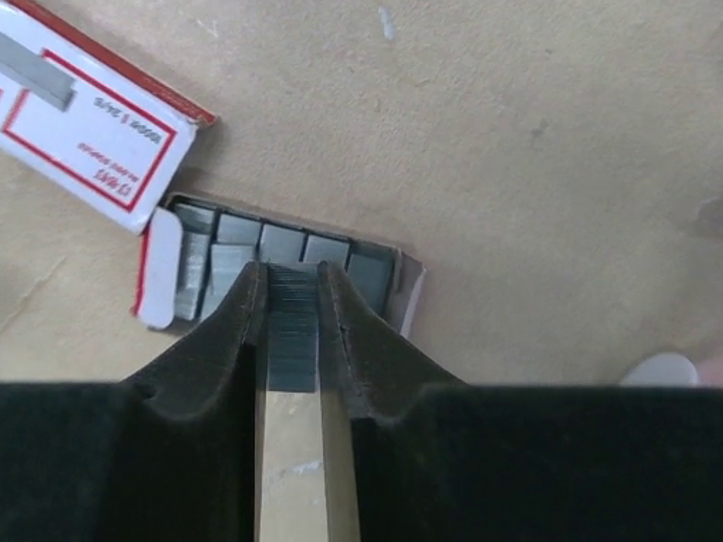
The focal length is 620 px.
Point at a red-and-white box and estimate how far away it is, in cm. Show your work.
Position in the image: (39, 90)
Edge pixels: (30, 166), (105, 48)
Apparent span = sqrt((105 - 30)^2 + (166 - 48)^2) = 140 px
Real span ≈ 3.9 cm
Depth = focal length * real span / apparent span = 620 * 3.9 / 140 = 17.3 cm
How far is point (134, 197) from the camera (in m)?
0.171
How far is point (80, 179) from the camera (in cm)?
17.1
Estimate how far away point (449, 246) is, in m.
0.184
